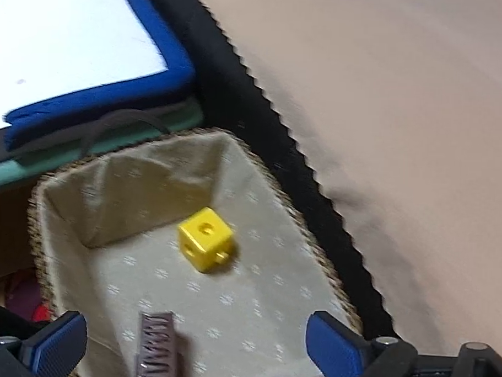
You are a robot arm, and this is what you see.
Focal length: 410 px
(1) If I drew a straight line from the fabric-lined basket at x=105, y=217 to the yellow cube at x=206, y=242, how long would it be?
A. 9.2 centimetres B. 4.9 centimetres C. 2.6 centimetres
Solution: A.
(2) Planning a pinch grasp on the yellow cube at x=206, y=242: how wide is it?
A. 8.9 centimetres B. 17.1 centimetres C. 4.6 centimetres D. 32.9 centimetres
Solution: C.
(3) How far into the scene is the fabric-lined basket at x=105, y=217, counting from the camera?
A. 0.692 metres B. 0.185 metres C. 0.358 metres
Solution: C.
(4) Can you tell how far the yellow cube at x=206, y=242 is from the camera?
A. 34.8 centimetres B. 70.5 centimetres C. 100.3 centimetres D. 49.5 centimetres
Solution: A.
